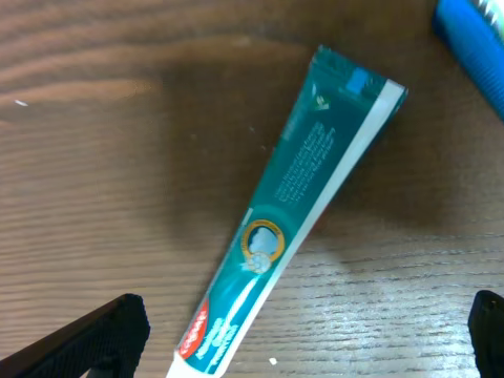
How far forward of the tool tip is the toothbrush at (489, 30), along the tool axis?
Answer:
4.2 centimeters.
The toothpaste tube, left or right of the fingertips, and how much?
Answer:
1.7 centimeters to the right.
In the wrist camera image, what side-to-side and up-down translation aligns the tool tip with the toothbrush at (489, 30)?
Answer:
5.8 centimeters to the right, then 7.0 centimeters up.
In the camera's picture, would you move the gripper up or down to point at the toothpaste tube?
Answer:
Up.
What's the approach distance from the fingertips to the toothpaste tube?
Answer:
4.4 centimeters.
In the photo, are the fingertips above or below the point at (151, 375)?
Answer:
Above.
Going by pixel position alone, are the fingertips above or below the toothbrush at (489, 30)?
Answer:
Below.
